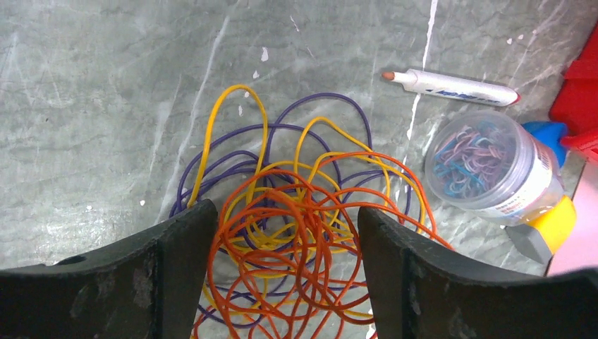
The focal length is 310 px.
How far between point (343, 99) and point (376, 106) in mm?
23

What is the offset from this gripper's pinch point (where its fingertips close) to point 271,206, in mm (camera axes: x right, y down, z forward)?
(-9, 2, 21)

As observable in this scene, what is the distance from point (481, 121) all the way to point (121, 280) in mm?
194

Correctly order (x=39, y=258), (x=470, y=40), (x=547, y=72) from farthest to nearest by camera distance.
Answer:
(x=547, y=72) → (x=470, y=40) → (x=39, y=258)

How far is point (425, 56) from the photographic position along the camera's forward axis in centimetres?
18.7

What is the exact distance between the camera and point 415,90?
0.18 m

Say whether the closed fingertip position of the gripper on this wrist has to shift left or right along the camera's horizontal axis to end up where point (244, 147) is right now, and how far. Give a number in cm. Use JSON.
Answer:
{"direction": "left", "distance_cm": 2.3}

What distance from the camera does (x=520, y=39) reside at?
0.691 feet

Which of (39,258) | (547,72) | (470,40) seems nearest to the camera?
(39,258)

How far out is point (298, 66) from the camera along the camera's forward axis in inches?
6.35

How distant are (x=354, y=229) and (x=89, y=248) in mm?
139

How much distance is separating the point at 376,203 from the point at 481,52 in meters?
0.12

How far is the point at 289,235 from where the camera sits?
0.18m

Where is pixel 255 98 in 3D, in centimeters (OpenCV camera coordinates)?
(-2.2, -3.8, 15.7)

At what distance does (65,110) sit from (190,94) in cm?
5.3

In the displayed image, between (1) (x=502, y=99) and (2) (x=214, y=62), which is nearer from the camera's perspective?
(2) (x=214, y=62)

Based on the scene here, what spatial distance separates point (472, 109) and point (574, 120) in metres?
0.08

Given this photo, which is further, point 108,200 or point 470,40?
point 470,40

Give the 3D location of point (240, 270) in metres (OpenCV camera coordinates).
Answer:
(-0.030, 0.052, 0.159)

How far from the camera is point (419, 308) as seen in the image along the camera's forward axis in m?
0.07

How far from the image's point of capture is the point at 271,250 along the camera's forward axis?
0.17 m

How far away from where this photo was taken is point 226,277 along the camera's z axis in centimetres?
17.6

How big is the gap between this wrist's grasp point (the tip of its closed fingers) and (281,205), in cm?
2.4

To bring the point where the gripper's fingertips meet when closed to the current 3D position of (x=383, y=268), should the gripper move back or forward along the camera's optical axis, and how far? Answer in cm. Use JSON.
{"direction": "back", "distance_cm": 4.6}

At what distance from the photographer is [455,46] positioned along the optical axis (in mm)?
193

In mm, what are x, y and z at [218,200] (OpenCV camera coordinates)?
(-43, 16, 164)

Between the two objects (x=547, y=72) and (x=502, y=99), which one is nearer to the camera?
(x=502, y=99)
